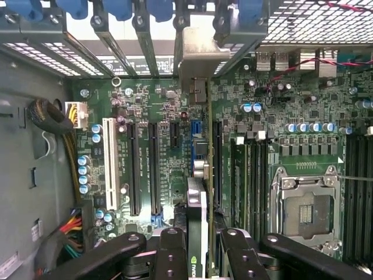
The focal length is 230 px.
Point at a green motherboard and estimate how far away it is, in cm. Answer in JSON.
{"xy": [157, 151], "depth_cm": 22.6}
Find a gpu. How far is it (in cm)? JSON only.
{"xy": [197, 233], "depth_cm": 12.8}
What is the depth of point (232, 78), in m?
0.227
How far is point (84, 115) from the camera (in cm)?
20.5
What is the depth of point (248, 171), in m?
0.232
